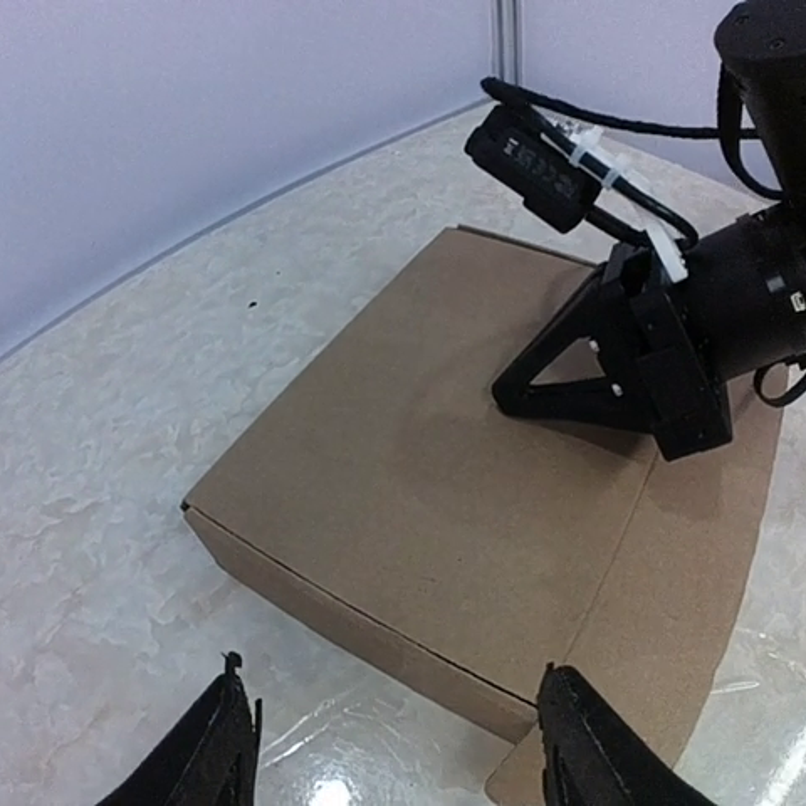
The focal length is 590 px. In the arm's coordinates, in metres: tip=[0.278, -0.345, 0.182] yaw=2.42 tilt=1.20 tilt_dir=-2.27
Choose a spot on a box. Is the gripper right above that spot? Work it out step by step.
Box: at (437, 487)
Spot straight below the gripper: (427, 790)
Error right in the image ≈ 0.012 m
Error up in the image ≈ 0.118 m
Image right, in the arm's axes = (cos(yaw), sin(yaw)) = (cos(2.42), sin(2.42)) = (-0.751, 0.661)
Image up, in the arm's axes = (-sin(yaw), cos(yaw)) = (-0.661, -0.751)
Move = error right × image right + error up × image up = 0.012 × (-0.751, 0.661) + 0.118 × (-0.661, -0.751) = (-0.087, -0.081) m
New position = tip + move = (0.278, -0.345) + (-0.087, -0.081) = (0.191, -0.426) m
Distance to move = √((-0.087)² + (-0.081)²) = 0.119 m
Lined up (within 0.02 m)? 0.119 ≥ 0.02, so no
